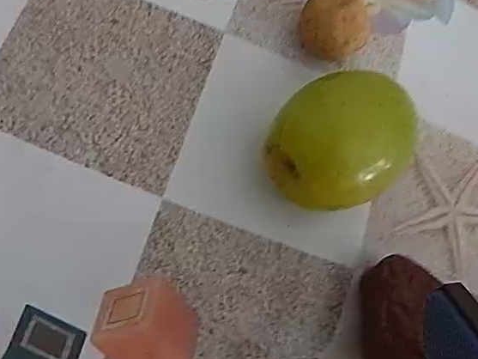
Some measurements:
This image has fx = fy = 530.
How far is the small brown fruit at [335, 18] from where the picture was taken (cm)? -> 16.0 centimeters
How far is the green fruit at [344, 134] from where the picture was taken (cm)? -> 13.4 centimeters
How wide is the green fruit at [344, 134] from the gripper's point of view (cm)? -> 4.5 centimeters
